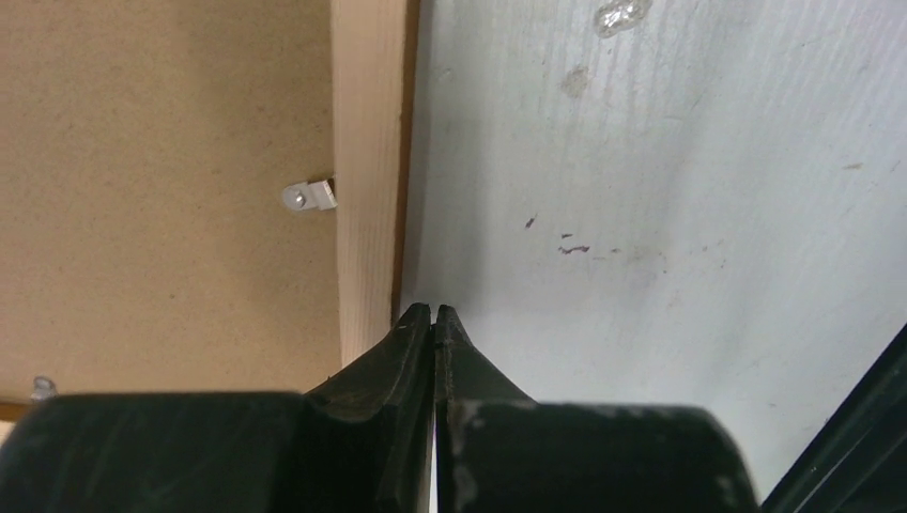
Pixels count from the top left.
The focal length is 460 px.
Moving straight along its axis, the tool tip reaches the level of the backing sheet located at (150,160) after 2 cm.
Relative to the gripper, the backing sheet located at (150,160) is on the left.
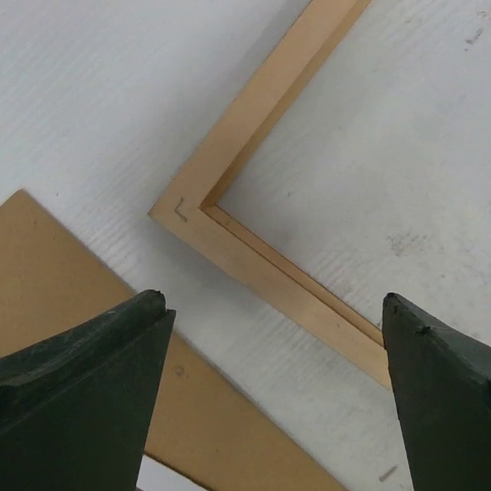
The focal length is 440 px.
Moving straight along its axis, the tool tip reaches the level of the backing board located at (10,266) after 3 cm.
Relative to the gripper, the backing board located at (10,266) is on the left.
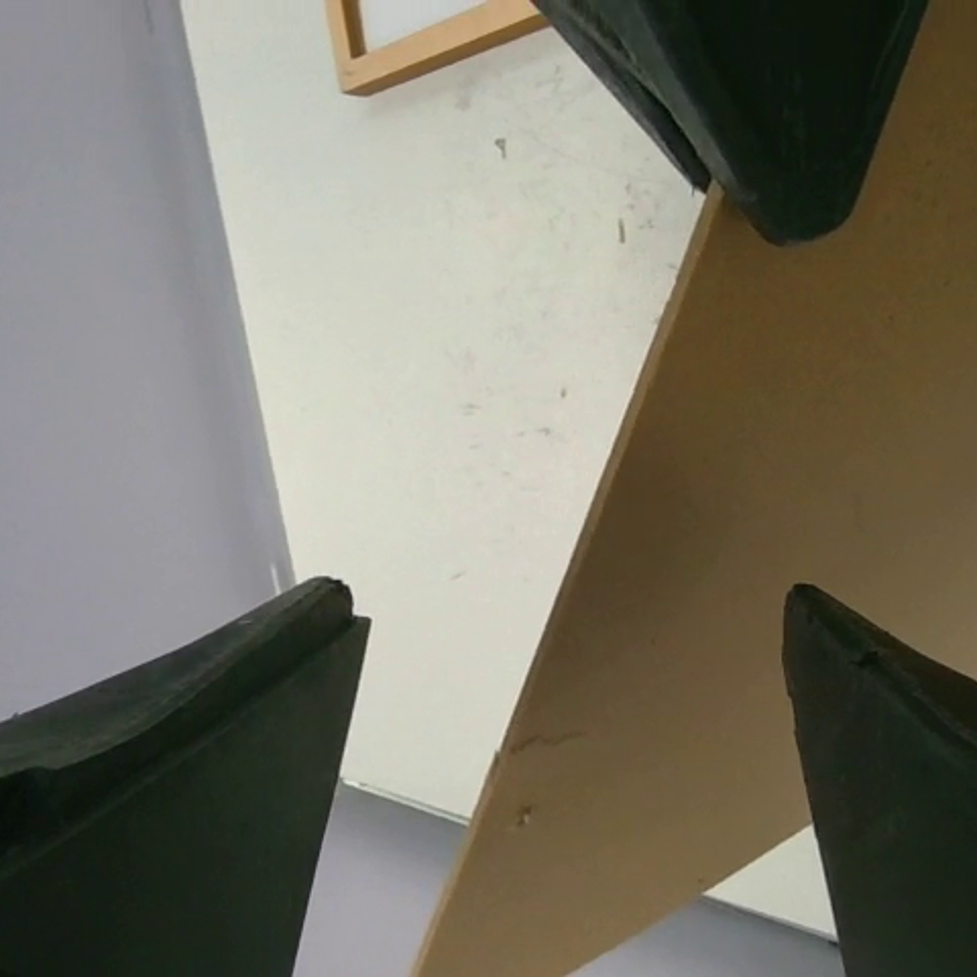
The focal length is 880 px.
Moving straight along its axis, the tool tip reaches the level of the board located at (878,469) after 3 cm.
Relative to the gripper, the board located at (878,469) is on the right.
